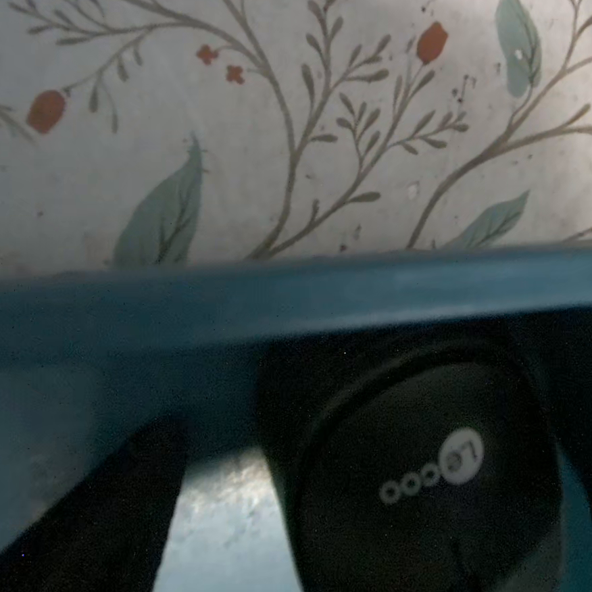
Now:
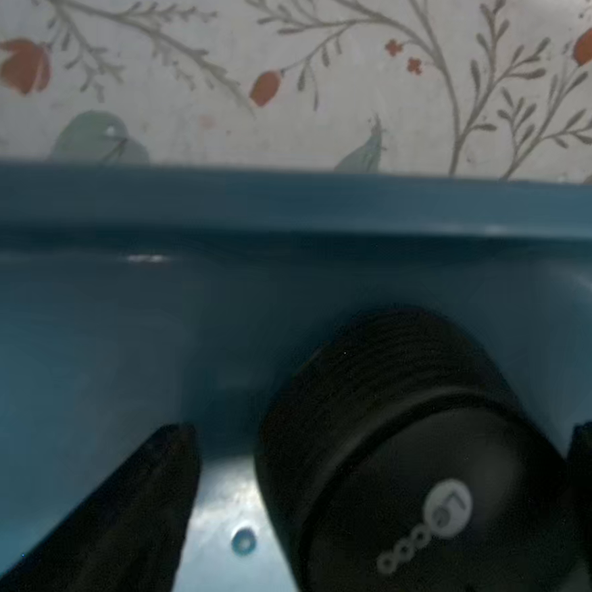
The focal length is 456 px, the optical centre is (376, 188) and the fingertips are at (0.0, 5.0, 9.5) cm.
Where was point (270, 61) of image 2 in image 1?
[50, 79]
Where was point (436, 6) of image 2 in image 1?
[256, 4]
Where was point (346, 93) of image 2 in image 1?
[152, 111]
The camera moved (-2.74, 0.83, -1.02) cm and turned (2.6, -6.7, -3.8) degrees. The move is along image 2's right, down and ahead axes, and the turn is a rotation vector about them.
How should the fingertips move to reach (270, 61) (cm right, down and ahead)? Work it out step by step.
In image 1: (50, 79)
Lens distortion: small
Without the rotation = (50, 79) rotated by (-2.6, 6.7, 3.8) degrees = (134, 90)
Shift in x = 134 - 270 = -136 px
Pixels from centre = 134 - 376 = -242 px
Depth = (focal length * move right - pixels from centre * move ahead) / shift = (456 * (-2.74) - (-242) * (-1.02)) / (-136) = (-1249.44 - 246.84) / (-136) = -1496.28 / (-136) = 11.0 cm
Right of the camera ~ -2.6 cm
Down from the camera ~ -2.9 cm
Offset = (right, down, depth) - fingertips = (-2.6, -2.9, 11.0) - (0.0, 5.0, 9.5) = (-2.6, -7.9, 1.5) cm
Would closing now pinch that exact spot? no
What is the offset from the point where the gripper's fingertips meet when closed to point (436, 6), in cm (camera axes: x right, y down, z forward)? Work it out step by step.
In image 1: (256, 4)
Lens distortion: small
Without the rotation = (256, 4) rotated by (-2.6, 6.7, 3.8) degrees = (324, 26)
Shift in x = 324 - 436 = -112 px
Pixels from centre = 324 - 376 = -52 px
Depth = (focal length * move right - pixels from centre * move ahead) / shift = (456 * (-2.74) - (-52) * (-1.02)) / (-112) = (-1249.44 - 53.04) / (-112) = -1302.48 / (-112) = 11.6 cm
Right of the camera ~ 1.5 cm
Down from the camera ~ -4.3 cm
Offset = (right, down, depth) - fingertips = (1.5, -4.3, 11.6) - (0.0, 5.0, 9.5) = (1.5, -9.3, 2.1) cm
Would closing now pinch that exact spot? no
